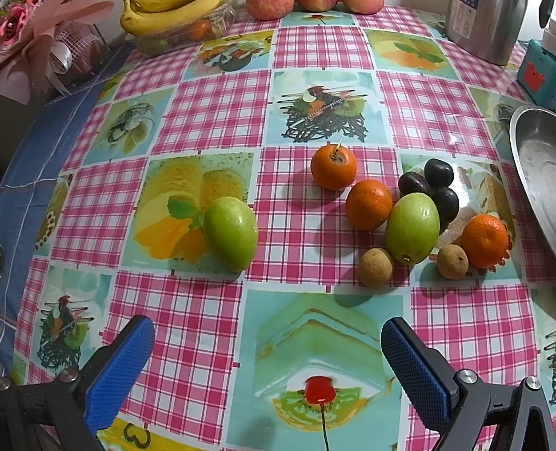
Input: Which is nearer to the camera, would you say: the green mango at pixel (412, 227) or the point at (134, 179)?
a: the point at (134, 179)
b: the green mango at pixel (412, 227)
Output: b
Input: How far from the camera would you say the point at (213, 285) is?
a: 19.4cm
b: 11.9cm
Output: a
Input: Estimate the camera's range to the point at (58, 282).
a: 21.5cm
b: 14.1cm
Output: a
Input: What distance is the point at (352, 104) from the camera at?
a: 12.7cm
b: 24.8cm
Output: b
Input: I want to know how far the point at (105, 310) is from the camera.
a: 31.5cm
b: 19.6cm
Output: b
